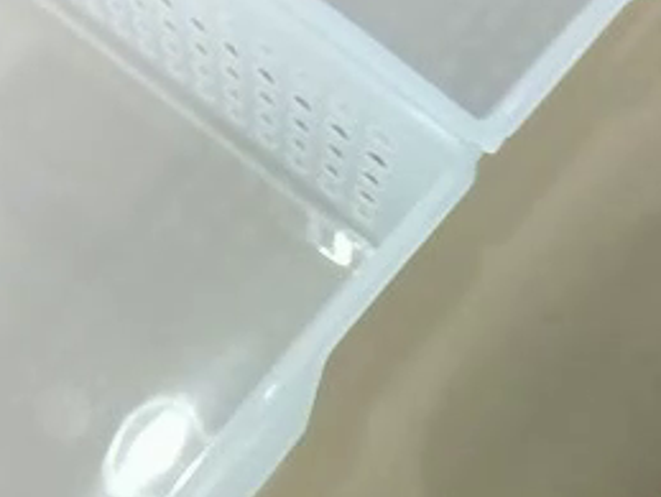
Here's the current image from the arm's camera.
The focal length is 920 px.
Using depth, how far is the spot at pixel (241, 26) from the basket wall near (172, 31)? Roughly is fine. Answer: About 4cm
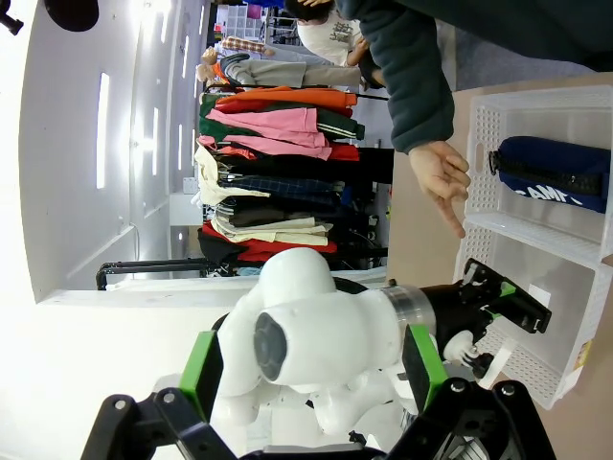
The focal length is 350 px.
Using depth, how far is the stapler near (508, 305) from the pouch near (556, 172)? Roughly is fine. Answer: About 19cm
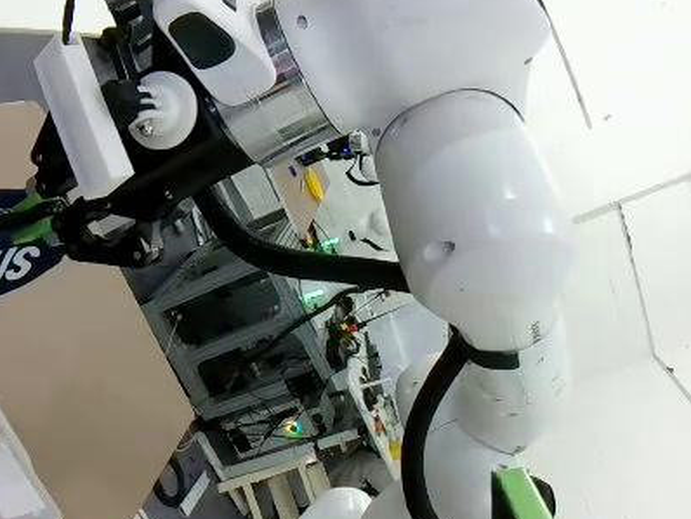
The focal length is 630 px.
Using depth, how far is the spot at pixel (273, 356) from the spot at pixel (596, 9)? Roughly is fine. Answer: About 311cm
